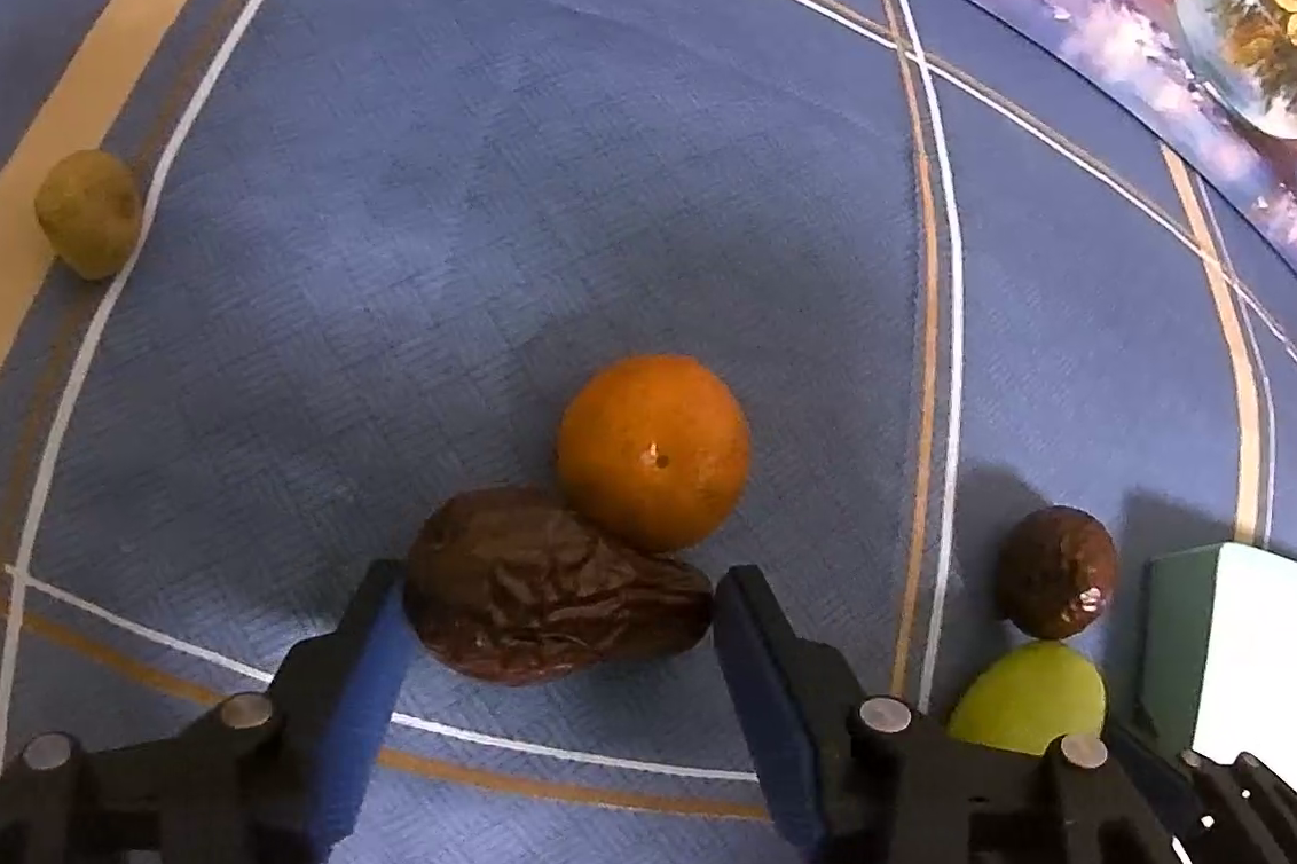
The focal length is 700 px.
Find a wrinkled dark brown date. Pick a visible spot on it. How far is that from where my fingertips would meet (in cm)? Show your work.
Where the fingertips would meet: at (554, 572), depth ≈ 13.1 cm
Wrinkled dark brown date: at (517, 589), depth ≈ 10.0 cm
Forward = object depth − fingertip depth = 10.0 − 13.1 = -3.1 cm
Right of the fingertips ≈ -0.5 cm
Down from the fingertips ≈ -0.5 cm
Straight-line distance = √(forward² + right² + down²) = √((-3.1)² + (-0.5)² + (-0.5)²) = 3.2 cm
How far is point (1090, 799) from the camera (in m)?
0.05
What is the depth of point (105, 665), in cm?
10.6
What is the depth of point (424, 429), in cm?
13.3
